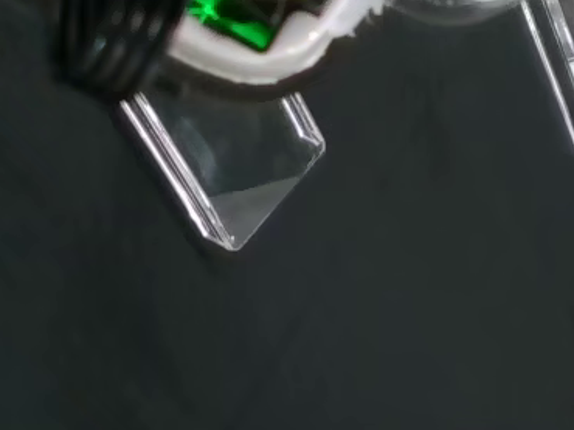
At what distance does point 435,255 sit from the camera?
0.566 meters

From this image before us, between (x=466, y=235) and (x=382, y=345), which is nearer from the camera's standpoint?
(x=382, y=345)

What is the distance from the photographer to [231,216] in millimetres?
439

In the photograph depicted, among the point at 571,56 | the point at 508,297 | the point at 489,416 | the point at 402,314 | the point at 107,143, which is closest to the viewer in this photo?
the point at 571,56

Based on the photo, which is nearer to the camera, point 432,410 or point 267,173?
point 267,173

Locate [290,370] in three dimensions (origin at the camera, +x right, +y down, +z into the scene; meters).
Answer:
(0.002, 0.075, 0.456)

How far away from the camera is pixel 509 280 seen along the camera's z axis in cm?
63.3

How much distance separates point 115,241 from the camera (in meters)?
0.390

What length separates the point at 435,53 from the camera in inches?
23.61

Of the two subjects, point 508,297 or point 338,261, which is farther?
point 508,297

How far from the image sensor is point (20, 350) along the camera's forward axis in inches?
13.79

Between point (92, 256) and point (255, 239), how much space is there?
0.305 ft

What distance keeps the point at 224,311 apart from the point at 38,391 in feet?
0.329

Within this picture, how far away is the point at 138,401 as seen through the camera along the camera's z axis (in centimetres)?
38.5

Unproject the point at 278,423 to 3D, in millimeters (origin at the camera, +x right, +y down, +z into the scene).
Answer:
(-4, 98, 444)

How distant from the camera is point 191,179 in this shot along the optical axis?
425 mm

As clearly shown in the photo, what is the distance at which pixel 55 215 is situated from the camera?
370mm

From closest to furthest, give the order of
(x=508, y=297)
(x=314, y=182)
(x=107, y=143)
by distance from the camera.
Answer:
(x=107, y=143) < (x=314, y=182) < (x=508, y=297)

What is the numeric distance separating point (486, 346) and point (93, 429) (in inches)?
11.99

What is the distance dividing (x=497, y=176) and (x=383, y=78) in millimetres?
134

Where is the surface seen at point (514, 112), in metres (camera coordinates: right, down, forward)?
(0.162, -0.073, 0.672)

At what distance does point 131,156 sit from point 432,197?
23.0 cm

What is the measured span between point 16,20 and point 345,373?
0.761 feet
